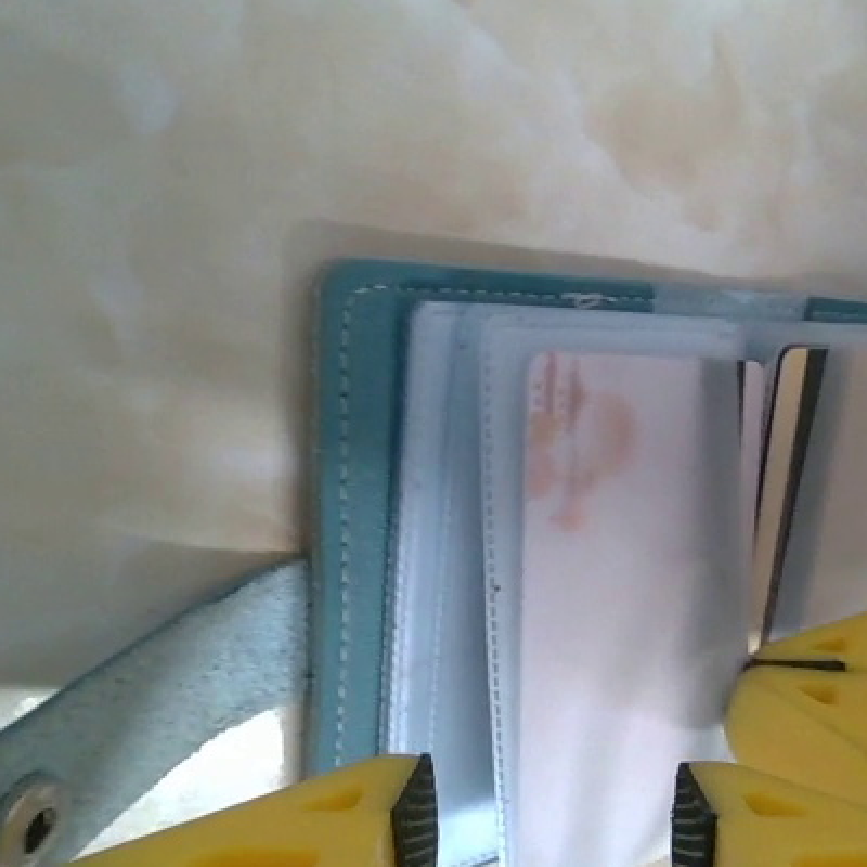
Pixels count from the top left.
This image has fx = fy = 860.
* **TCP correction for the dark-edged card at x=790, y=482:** right by 0.045 meters, up by 0.000 meters
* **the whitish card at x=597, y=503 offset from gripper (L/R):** right by 0.006 meters
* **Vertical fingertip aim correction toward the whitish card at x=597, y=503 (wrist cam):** up
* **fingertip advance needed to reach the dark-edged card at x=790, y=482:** 0.080 meters
